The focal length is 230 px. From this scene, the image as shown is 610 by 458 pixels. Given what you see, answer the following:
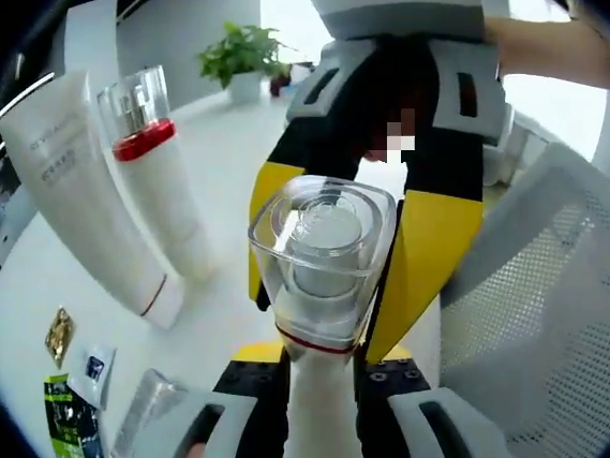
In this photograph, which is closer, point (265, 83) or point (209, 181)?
point (209, 181)

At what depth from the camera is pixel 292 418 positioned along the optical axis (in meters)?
0.100

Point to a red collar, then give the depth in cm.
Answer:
(145,141), 9.7 cm

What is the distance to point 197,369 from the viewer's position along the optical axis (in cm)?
12.2

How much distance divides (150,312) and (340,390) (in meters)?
0.137

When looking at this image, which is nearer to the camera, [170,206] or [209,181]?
[170,206]

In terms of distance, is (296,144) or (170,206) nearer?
(296,144)

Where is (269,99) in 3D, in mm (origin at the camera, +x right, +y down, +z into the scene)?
(-144, -519, 796)

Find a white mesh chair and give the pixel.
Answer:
(549, 300)

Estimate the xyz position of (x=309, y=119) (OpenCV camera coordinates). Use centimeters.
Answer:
(0.1, -4.0, 7.7)

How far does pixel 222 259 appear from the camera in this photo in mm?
197

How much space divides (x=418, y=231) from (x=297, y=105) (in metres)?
0.068

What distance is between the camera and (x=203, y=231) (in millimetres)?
162

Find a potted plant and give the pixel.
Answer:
(238, 53)

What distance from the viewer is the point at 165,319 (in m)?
0.139

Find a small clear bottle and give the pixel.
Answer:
(147,408)

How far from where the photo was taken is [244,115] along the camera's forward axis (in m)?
0.603

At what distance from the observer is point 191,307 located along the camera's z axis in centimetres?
16.0

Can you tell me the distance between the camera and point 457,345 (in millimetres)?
128

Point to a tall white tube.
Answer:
(88, 192)

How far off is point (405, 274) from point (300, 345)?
1.65 inches

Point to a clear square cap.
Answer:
[323, 247]

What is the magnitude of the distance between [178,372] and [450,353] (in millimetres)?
200
